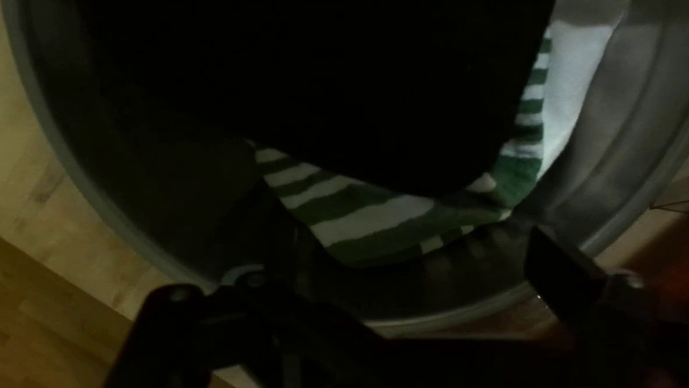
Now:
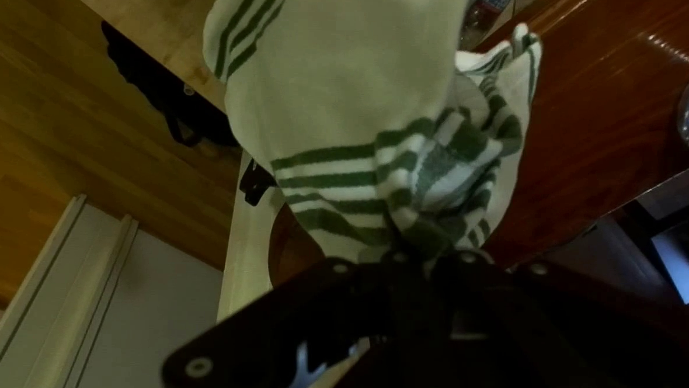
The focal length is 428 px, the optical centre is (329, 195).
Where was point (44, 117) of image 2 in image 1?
[71, 311]
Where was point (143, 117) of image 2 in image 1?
hidden
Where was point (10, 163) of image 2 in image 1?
[32, 362]
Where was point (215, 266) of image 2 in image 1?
out of view
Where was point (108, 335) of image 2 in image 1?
out of view
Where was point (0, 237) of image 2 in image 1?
out of view
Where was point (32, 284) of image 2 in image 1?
out of view
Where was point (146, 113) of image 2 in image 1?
hidden
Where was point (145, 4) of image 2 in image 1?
[83, 231]
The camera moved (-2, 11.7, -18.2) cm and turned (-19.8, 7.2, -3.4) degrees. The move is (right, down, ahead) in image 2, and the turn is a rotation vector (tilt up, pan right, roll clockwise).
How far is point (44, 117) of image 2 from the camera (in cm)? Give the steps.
Same point in image 1: (71, 311)
Lens distortion: small
Without the rotation = (71, 311) rotated by (19.8, -7.2, 3.4) degrees = (-3, 146)
Shift in x = -3 - 44 = -47 px
Pixels from centre = -3 - 329 = -332 px
Depth = (focal length · move right - pixels from centre · move ahead) / shift = (428 · (-2) - (-332) · (-18.2)) / (-47) = (-856 - 6042.4) / (-47) = -6898.4 / (-47) = 146.8 cm
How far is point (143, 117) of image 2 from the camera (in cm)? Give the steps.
Same point in image 1: hidden, so can't triangulate
Estimated depth ≈ 150.7 cm
